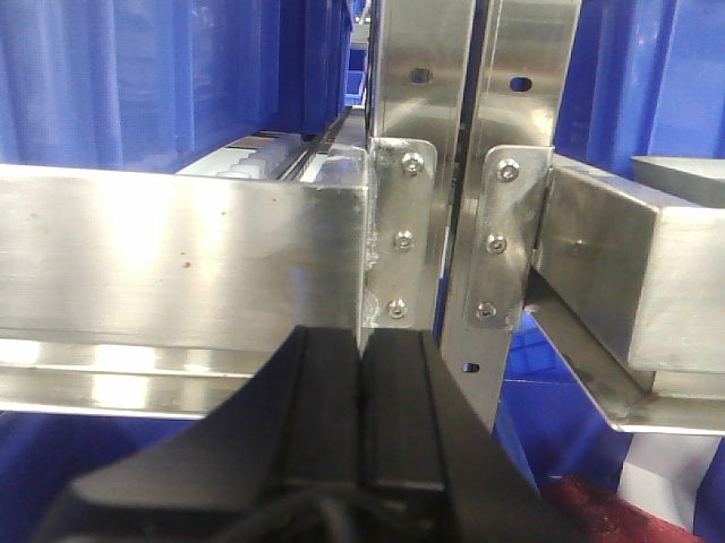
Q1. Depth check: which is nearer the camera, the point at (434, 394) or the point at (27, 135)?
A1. The point at (434, 394)

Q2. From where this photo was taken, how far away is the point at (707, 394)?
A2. 251mm

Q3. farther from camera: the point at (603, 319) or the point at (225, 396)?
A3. The point at (603, 319)

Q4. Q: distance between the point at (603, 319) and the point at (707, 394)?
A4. 53mm

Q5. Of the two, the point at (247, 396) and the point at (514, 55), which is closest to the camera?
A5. The point at (247, 396)

